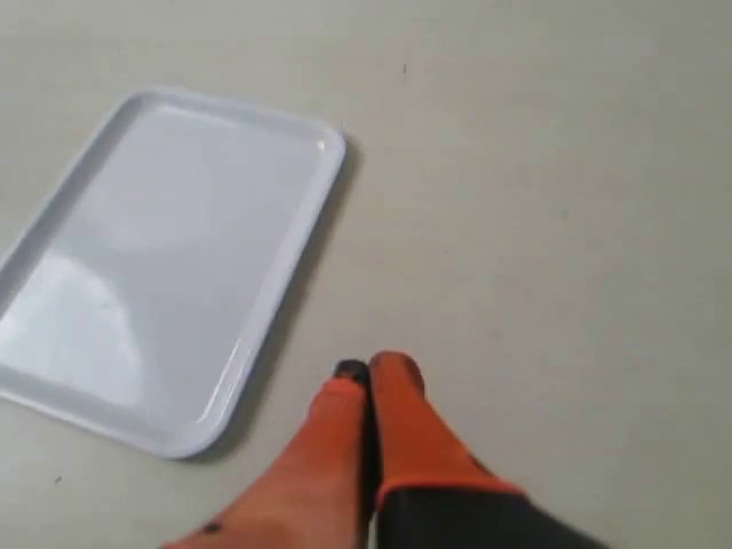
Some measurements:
**Question:** Operator check: the tray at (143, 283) left or right of TCP? Return JSON.
**Answer:** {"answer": "left"}

**Question:** How far past the fingertips, in the pointing direction, is the tray in metres? Return JSON.
**Answer:** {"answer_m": 0.257}

